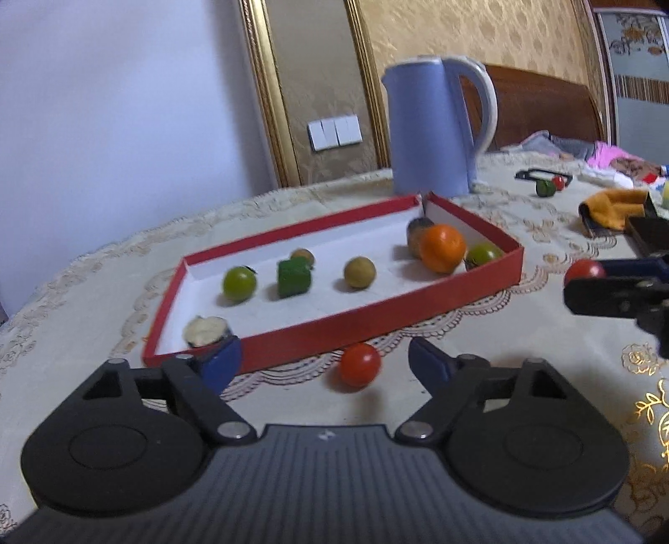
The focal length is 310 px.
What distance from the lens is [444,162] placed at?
1.462 feet

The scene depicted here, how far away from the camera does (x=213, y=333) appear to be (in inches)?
8.15

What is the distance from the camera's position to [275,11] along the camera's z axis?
2.383ft

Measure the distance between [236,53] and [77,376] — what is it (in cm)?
98.6

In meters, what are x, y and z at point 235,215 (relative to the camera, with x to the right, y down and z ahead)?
(-0.179, -0.097, 0.597)

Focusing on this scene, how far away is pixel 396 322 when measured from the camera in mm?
214

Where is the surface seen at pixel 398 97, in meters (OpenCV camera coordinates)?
(0.116, -0.266, 0.436)

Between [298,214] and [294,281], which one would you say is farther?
[298,214]

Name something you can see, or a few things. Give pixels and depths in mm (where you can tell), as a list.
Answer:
- dark box (652, 234)
- green cucumber chunk (293, 278): 277 mm
- blue kettle (435, 125): 424 mm
- red tomato (359, 364): 180 mm
- red box lid (334, 330): 205 mm

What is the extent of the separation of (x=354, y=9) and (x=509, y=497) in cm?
117.7

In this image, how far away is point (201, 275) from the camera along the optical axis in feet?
1.171

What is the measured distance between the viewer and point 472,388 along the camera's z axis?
0.075 m

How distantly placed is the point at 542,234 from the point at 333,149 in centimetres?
77.4

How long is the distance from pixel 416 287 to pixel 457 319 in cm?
5.6

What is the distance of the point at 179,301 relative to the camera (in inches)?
11.63

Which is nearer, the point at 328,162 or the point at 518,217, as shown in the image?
the point at 518,217

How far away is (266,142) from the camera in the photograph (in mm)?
889

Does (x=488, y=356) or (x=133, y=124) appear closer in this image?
(x=488, y=356)
